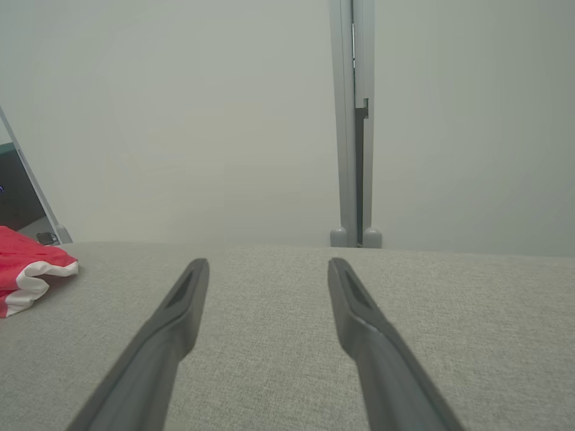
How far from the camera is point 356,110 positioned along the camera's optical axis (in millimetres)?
586

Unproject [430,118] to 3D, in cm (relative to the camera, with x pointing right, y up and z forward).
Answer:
(24.8, 16.9, 54.6)

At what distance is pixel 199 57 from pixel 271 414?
2.153 ft

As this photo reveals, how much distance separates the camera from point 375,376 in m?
0.069

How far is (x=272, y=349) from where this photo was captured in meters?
0.213

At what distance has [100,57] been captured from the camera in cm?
67.4

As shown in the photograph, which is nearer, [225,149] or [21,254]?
[21,254]

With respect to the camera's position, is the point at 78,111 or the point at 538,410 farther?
the point at 78,111

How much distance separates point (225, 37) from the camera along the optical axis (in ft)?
1.936

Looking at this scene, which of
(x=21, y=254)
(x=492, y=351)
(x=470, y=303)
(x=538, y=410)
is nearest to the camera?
(x=538, y=410)

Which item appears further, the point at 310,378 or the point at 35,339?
the point at 35,339

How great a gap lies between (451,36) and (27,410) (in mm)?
685

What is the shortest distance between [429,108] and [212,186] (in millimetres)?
481

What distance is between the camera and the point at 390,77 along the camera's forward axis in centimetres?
54.1

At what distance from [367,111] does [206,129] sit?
1.131 feet

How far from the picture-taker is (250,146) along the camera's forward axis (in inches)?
25.98

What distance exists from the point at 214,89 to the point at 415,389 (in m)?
0.673

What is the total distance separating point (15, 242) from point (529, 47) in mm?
773

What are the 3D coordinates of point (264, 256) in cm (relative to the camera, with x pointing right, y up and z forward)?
(-2.9, -5.1, 36.4)

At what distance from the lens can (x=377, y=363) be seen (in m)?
0.070

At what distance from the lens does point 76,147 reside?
2.615ft

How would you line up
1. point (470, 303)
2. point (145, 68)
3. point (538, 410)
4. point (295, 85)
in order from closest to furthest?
point (538, 410)
point (470, 303)
point (295, 85)
point (145, 68)

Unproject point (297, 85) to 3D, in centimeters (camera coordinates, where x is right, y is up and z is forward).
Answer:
(1.9, 24.9, 58.9)
